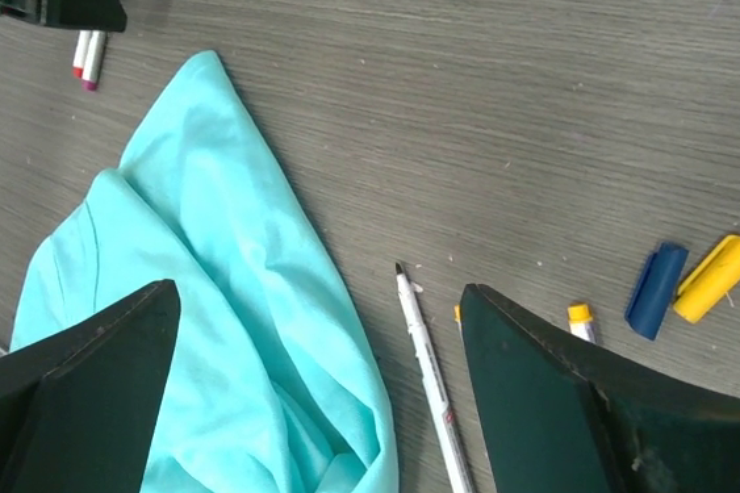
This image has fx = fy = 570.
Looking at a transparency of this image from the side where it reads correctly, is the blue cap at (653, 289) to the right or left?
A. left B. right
B
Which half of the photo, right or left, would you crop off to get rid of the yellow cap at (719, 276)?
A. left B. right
B
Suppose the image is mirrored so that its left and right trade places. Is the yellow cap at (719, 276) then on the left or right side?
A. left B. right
A
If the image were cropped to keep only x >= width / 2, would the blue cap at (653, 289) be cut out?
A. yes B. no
B
